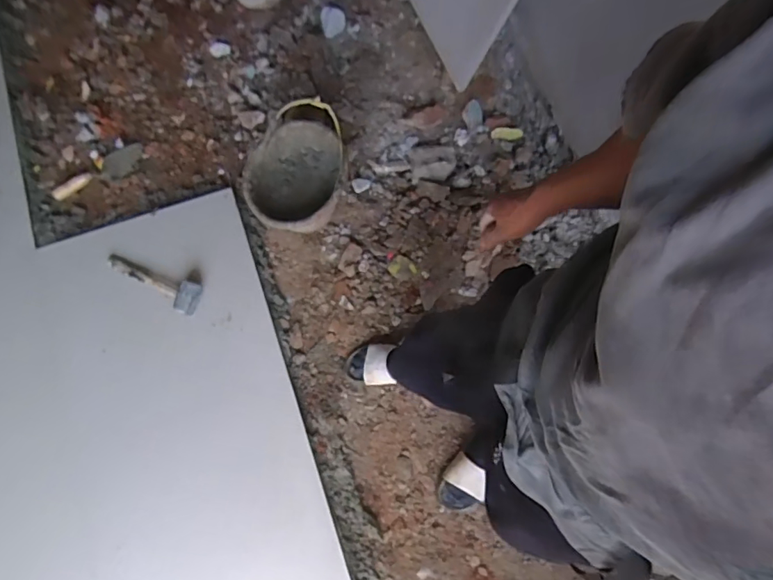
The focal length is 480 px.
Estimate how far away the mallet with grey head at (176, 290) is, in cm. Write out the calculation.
Endpoints: (108, 261), (200, 300)
True size ~ 28.1 cm
Apparent size = sqrt((200 - 108)**2 + (300 - 261)**2) = 100 px
Distance = focal length * true size / apparent size = 480 * 28.1 / 100 = 134.9 cm
